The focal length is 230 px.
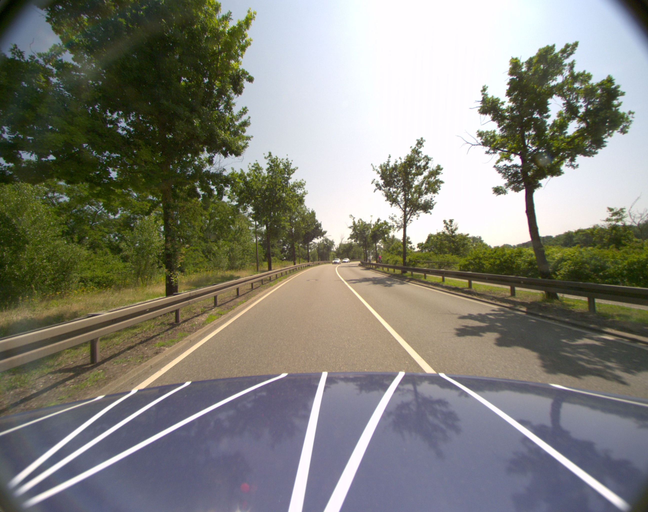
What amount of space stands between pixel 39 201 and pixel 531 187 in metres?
18.5

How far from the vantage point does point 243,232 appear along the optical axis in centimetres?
3080

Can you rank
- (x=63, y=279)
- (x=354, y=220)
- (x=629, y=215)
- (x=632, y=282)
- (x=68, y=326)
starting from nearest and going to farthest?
(x=68, y=326) < (x=632, y=282) < (x=63, y=279) < (x=629, y=215) < (x=354, y=220)

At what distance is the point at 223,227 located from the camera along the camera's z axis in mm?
35207

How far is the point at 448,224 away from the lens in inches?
910

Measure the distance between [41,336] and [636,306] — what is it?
12.4m

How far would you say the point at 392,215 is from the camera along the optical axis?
18.4 m

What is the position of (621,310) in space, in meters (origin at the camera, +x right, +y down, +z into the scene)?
(5.42, 0.95, 4.16)

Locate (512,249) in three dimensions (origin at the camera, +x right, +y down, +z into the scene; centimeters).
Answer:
(1060, -49, 1292)

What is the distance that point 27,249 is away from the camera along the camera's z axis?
29.0 feet

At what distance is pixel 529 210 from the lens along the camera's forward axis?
664 centimetres

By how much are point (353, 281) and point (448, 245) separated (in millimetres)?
11794

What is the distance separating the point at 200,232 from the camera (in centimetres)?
3167

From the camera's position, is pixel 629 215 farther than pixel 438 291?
Yes

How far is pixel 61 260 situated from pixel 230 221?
2770cm

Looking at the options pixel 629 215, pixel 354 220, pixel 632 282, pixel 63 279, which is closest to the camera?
pixel 632 282

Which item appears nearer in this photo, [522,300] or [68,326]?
[68,326]

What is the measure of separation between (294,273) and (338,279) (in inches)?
281

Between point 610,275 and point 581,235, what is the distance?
823cm

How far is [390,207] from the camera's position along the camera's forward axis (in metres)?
19.4

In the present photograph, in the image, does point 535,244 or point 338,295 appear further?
point 338,295

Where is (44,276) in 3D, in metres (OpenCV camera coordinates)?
(-11.63, 0.74, 9.42)

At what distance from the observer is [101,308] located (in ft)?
26.1
